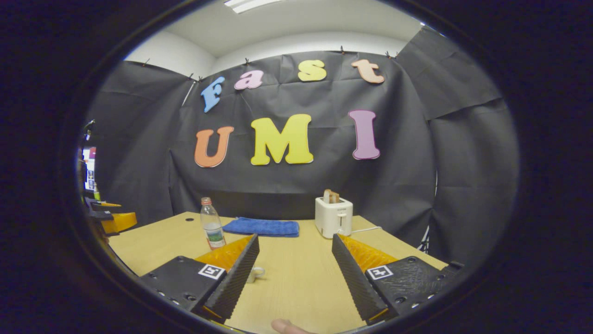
Prompt: Which is at less depth: the point at (345, 191) or the point at (387, 260)?
Response: The point at (387, 260), by the look of it.

Prompt: Estimate, in the real 3D scene, the distance from the point at (257, 192) to the point at (400, 131). Answer in cm.
Response: About 90.8cm apart.

Prompt: Is the point at (400, 131) set back farther from the camera than the point at (192, 212)?
Response: no

Prompt: how far is it the point at (387, 260) to the point at (332, 180)
Answer in cm.
Response: I'd say 69.3cm.

Prompt: From where this photo was taken, how far away is the point at (217, 197), in cm?
Response: Approximately 82.4cm.

Prompt: Can you tell how far the point at (257, 192) is from the camera, in cm?
Response: About 80.0cm from the camera.

Prompt: Quick one: depth of the point at (332, 180), in cm?
Response: I'd say 75.6cm.

